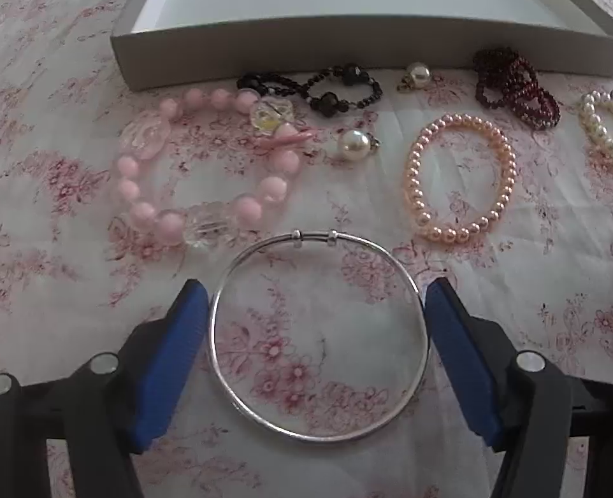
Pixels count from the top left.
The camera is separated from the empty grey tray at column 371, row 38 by 166 millimetres.
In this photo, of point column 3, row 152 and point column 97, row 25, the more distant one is point column 97, row 25.
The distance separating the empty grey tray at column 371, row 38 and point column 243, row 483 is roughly 189 millimetres.
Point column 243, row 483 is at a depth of 101 millimetres.
